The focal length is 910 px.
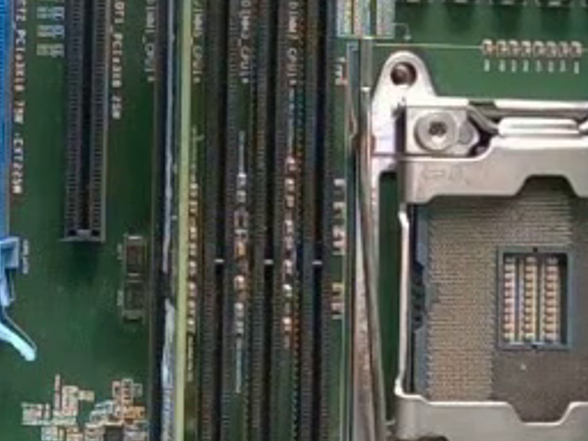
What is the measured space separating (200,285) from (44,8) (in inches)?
2.66

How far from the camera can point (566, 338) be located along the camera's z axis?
0.670 feet

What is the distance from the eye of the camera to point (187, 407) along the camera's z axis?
0.613 feet

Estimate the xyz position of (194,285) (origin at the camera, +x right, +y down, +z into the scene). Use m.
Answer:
(-0.021, 0.014, 0.189)

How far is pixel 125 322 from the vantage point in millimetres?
188

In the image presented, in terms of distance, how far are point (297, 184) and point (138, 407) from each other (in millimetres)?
58

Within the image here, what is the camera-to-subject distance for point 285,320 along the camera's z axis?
19.2 centimetres

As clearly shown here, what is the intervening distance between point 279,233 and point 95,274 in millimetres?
40

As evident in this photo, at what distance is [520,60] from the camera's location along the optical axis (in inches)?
8.09

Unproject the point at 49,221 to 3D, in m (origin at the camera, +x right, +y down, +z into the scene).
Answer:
(-0.051, 0.000, 0.185)

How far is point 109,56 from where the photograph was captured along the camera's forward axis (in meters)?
0.188

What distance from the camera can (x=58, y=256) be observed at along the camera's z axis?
186 mm

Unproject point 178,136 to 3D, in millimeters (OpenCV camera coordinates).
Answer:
(-24, -17, 183)

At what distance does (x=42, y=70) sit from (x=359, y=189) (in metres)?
0.072

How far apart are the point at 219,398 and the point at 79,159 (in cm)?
5.8

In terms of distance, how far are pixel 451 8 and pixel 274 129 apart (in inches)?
1.85

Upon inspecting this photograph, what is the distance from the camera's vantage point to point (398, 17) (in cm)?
20.1

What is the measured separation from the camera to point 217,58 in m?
0.192
